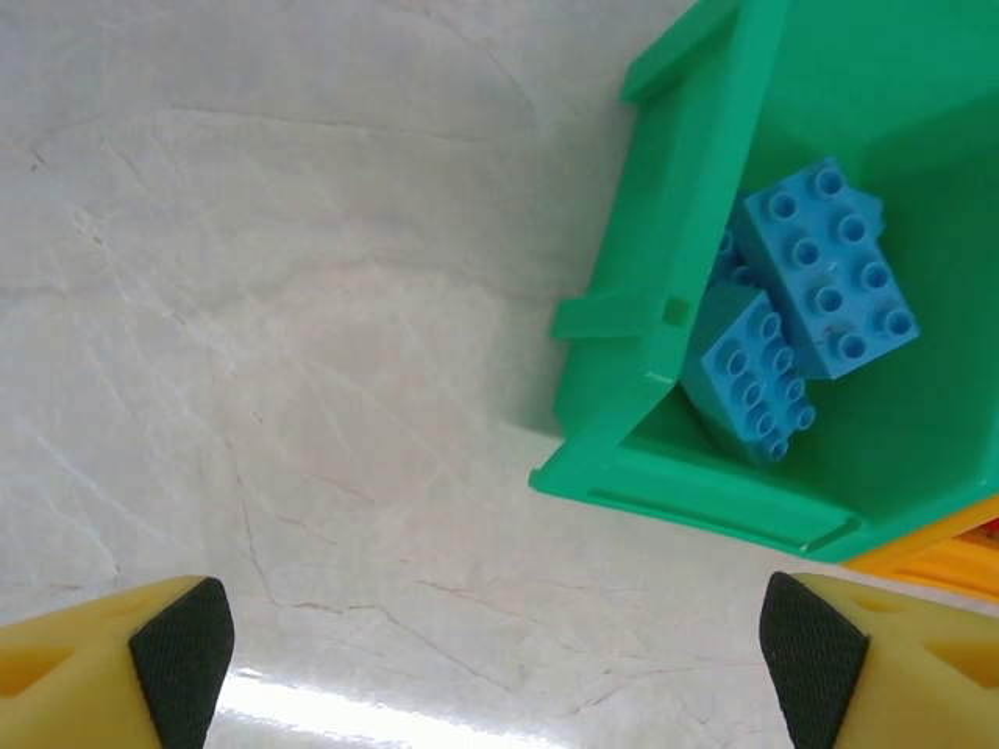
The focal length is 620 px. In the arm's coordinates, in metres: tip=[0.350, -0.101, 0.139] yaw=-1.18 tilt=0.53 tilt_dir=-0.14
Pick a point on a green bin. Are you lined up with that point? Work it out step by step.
Green bin: pixel (656, 312)
Going straight down, the gripper lands at: (392, 481)
Offset right in the picture: about 0.052 m
Offset up in the picture: about 0.050 m
Picture right, in the arm's axes = (cos(yaw), sin(yaw)) = (cos(-1.18), sin(-1.18)) = (0.381, -0.925)
Picture up, in the arm's axes = (-sin(yaw), cos(yaw)) = (0.925, 0.381)
Move = offset right * picture right + offset up * picture up = 0.052 * (0.381, -0.925) + 0.050 * (0.925, 0.381) = (0.066, -0.029) m
Goal = tip + move = (0.350, -0.101) + (0.066, -0.029) = (0.416, -0.130) m
Distance to move = sqrt(0.066^2 + (-0.029)^2) = 0.072 m
Lined up (within 0.02 m)? 0.072 >= 0.02, so no
